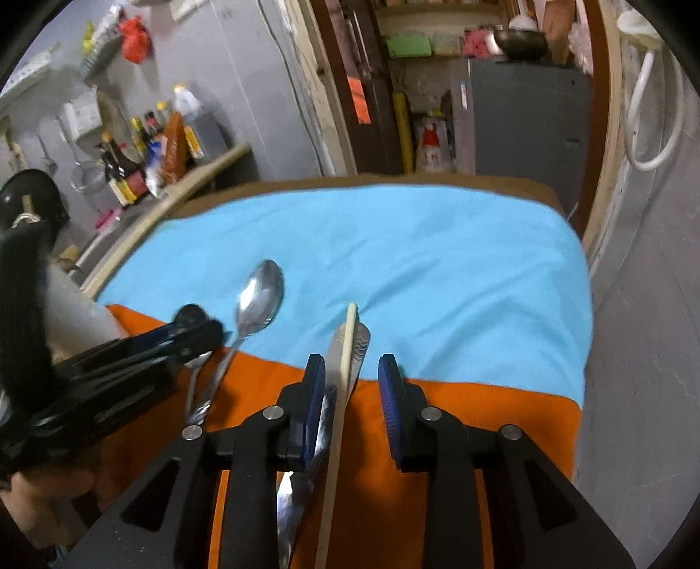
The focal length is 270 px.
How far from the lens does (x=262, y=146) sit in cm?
62.0

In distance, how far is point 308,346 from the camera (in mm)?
154

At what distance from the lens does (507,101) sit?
0.58 metres

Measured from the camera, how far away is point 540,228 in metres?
0.15

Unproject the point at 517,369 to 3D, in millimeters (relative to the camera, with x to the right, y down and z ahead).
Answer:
(88, 40, 115)

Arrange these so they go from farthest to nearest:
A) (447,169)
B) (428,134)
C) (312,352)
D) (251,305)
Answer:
1. (447,169)
2. (428,134)
3. (251,305)
4. (312,352)

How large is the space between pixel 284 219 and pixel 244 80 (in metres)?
0.56

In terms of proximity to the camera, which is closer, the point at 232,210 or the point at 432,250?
the point at 432,250

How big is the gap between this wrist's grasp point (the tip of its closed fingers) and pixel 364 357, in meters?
0.02

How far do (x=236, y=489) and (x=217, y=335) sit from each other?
13.6 centimetres

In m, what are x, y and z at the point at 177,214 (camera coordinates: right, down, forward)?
(-0.251, -0.116, 0.329)

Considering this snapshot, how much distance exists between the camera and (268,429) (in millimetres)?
70

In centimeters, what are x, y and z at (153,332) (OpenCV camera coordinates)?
(-14.5, 3.0, 16.2)

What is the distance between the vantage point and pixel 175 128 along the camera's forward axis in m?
0.49

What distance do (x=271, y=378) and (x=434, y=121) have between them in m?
1.62

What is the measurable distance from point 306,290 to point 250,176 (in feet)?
2.21

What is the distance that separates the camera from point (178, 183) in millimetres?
553

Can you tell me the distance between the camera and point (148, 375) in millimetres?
91

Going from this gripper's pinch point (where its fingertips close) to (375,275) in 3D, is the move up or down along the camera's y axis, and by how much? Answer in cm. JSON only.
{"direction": "up", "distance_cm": 4.7}

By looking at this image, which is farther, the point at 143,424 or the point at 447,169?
the point at 447,169

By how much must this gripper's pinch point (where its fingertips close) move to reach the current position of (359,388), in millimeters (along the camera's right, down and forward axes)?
(5, 13, 4)

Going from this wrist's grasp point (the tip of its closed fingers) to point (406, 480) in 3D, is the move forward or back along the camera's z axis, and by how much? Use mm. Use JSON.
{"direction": "back", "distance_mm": 32}

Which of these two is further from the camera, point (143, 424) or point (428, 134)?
point (428, 134)

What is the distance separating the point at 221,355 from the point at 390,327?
11.3 cm

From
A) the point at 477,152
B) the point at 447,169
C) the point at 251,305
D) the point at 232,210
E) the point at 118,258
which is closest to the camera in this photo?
the point at 251,305

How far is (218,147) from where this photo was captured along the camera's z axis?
0.57 metres

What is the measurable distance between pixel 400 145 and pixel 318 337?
150.7cm
